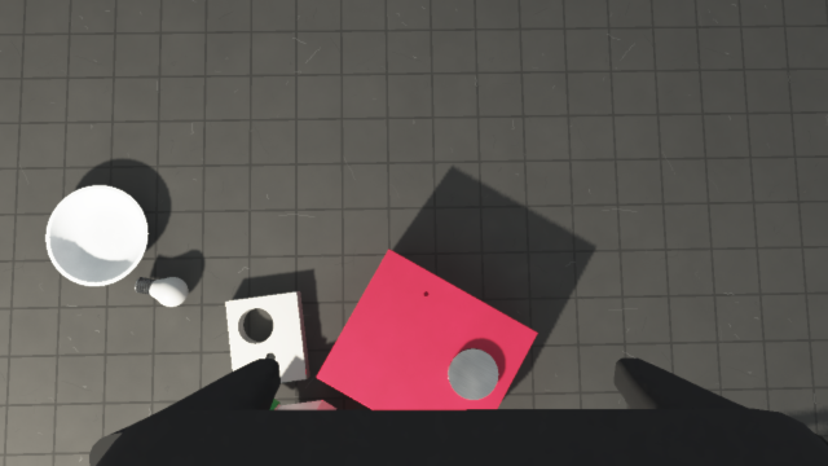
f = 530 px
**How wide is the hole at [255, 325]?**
31 mm

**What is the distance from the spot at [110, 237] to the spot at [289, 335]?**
185 mm

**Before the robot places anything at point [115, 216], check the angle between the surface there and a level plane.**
3°

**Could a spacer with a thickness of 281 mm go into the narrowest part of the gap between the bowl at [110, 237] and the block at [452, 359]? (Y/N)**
N

